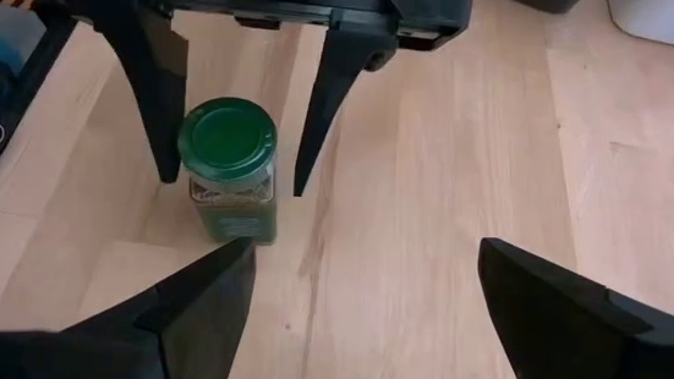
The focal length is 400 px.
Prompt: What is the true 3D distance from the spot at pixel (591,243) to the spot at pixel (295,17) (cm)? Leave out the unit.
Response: 27.5

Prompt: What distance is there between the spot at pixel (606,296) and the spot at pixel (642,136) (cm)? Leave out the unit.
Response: 36.7

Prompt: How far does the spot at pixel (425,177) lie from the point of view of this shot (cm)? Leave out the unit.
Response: 30.7

